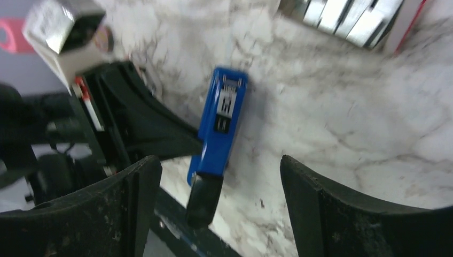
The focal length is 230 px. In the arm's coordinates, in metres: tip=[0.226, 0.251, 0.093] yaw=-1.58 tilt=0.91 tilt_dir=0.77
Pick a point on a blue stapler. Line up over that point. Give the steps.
Blue stapler: pixel (230, 80)
Spot straight below the gripper: (282, 132)
Offset right in the image ≈ -0.043 m
Offset up in the image ≈ 0.045 m
Image right, in the arm's axes = (cos(yaw), sin(yaw)) = (cos(-1.58), sin(-1.58)) = (-0.009, -1.000)
Image up, in the arm's axes = (-sin(yaw), cos(yaw)) = (1.000, -0.009)
Move = offset right · image right + offset up · image up = -0.043 · (-0.009, -1.000) + 0.045 · (1.000, -0.009) = (0.045, 0.043) m
Target = tip + move = (0.226, 0.251) + (0.045, 0.043) = (0.271, 0.294) m
Distance to move = √(0.045² + 0.043²) = 0.062 m
Lined up before moving (within 0.02 m)? 0.062 ≥ 0.02, so no
